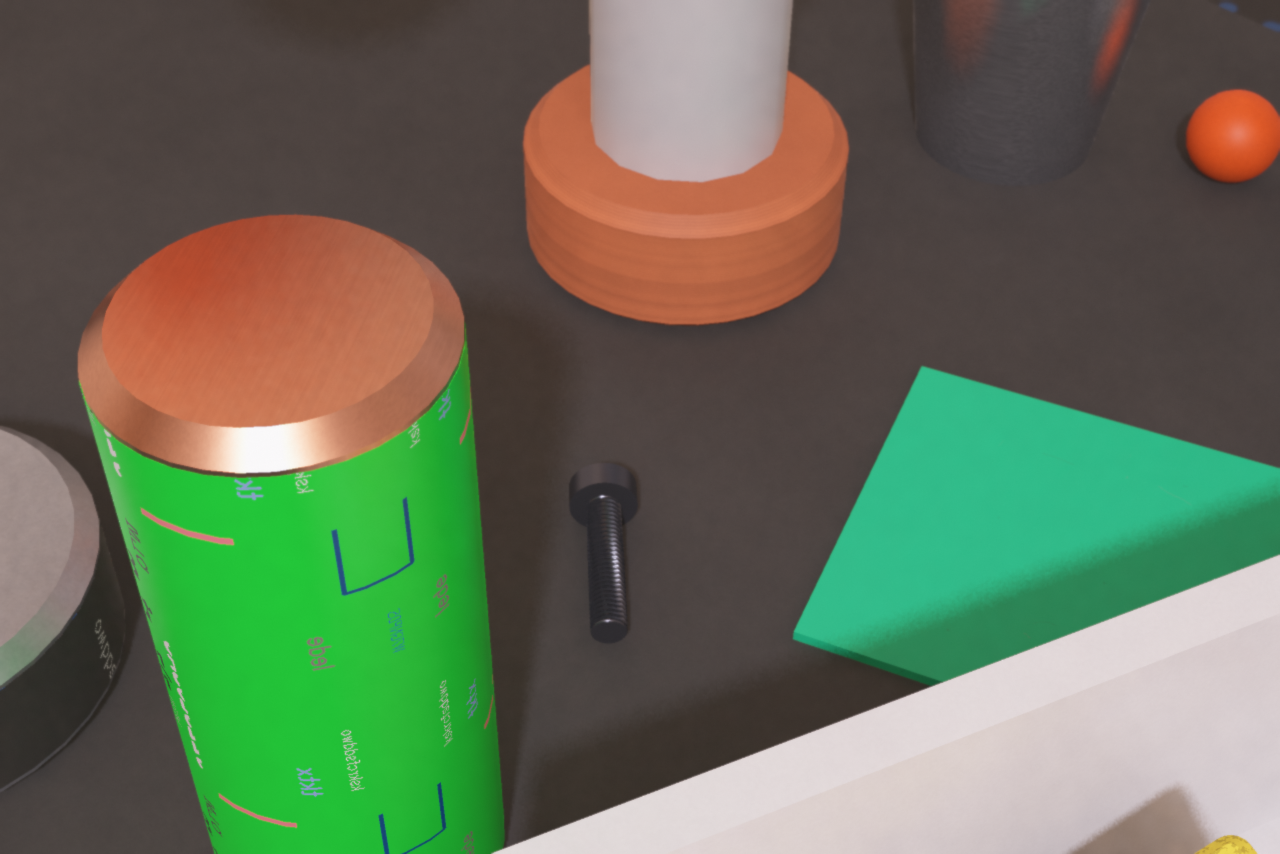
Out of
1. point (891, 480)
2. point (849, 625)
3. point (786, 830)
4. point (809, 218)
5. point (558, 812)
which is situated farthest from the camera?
point (809, 218)

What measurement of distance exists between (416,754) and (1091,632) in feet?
0.355

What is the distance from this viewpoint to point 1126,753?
0.956 feet

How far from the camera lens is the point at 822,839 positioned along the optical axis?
0.872ft

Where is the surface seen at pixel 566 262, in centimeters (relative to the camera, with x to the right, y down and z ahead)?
(-1.8, -4.1, 44.3)

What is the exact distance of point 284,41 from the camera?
1.772 ft

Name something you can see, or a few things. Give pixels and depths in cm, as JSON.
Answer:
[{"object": "bolt", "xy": [604, 519], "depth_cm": 38.2}, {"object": "ball", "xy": [1233, 136], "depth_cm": 47.5}]

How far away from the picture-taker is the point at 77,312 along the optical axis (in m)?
0.448

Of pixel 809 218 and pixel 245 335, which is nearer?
pixel 245 335

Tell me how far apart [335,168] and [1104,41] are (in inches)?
8.28

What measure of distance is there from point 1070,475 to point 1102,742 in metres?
0.130

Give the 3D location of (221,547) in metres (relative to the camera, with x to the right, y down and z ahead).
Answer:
(-0.056, 0.016, 0.236)

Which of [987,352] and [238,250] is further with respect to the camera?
[987,352]

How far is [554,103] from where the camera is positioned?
0.455 meters

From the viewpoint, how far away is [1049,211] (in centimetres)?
48.2

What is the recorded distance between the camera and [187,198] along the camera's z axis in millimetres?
483

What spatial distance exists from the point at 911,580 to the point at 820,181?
108mm

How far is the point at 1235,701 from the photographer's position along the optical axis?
296mm
